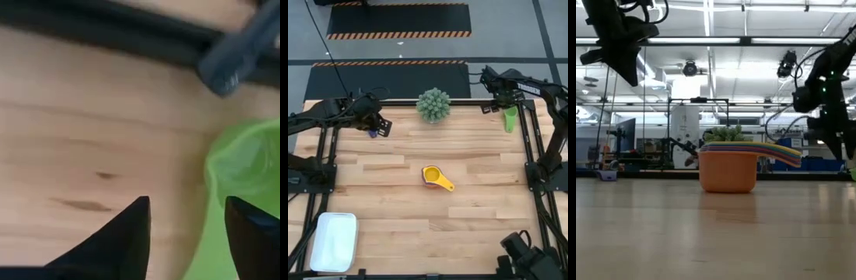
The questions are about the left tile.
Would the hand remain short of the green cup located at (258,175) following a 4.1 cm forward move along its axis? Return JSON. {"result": true}
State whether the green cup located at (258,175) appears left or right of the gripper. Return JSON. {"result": "right"}
